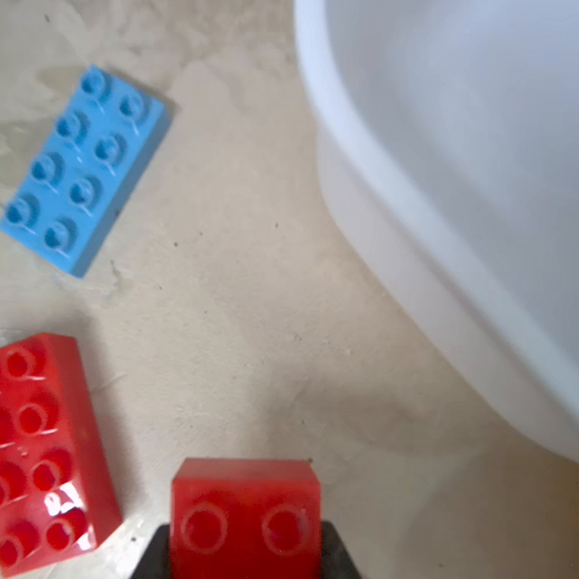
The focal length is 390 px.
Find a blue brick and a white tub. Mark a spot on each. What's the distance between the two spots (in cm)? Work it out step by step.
Blue brick: pixel (88, 166), depth ≈ 13.4 cm
White tub: pixel (561, 147), depth ≈ 12.8 cm
Gap across the image ≈ 15.8 cm
Depth gap = 13.4 - 12.8 = 0.6 cm
Total distance = sqrt(gap across the image^2 + depth gap^2) = sqrt(15.8^2 + 0.6^2) = 15.8 cm
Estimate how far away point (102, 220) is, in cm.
13.4
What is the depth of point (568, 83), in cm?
13.0
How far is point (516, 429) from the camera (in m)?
0.124
